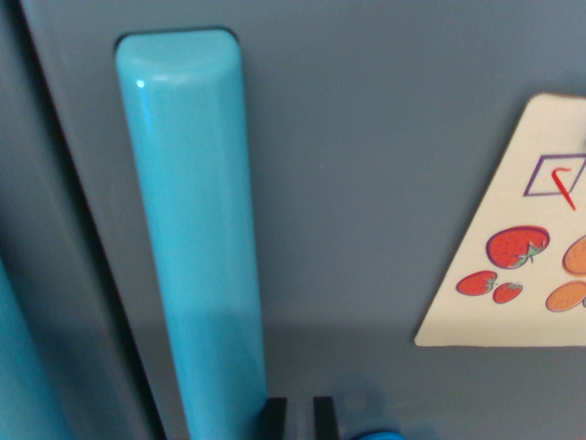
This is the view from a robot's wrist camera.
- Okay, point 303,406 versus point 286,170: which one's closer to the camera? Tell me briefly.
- Point 286,170, I think.
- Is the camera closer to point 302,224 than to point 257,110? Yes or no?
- no
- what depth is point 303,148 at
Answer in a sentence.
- It's about 13 centimetres away.
